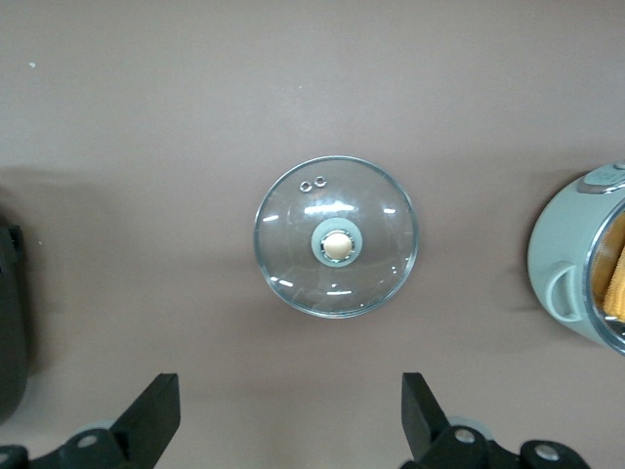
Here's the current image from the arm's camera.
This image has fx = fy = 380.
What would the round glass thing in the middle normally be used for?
It's for covering a pot while cooking, to keep in heat and steam.
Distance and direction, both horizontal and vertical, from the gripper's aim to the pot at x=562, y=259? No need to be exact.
32 cm to the right, 1 cm up.
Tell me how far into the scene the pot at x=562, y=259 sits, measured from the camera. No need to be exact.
47 cm.
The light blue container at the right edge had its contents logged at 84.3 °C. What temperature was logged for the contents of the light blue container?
84.3 °C
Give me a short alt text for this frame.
A round glass lid lies on a greyish-beige table between black gripper fingers, with a light blue pot at the right edge.
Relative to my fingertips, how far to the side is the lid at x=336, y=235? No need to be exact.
4 cm to the right.
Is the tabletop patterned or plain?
It's a plain greyish-beige surface with no printed pattern.
